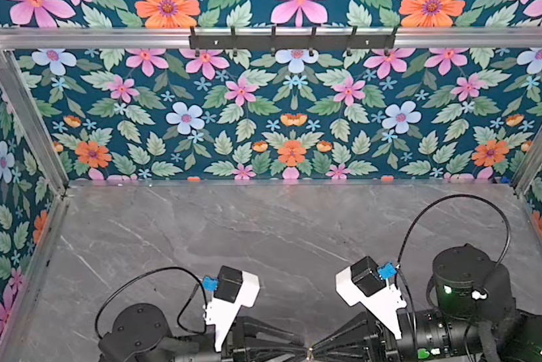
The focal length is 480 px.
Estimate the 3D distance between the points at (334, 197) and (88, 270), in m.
0.604
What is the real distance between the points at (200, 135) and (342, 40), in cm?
40.2
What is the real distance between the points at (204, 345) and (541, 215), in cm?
99.9
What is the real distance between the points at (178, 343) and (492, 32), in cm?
86.7
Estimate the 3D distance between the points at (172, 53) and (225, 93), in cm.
14.3
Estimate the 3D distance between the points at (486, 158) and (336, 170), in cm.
37.7
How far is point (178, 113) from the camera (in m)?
1.110
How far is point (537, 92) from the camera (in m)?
1.074
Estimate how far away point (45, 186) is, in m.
1.230
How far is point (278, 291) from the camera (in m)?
1.037
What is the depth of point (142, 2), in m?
0.910
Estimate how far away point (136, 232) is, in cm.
113.6
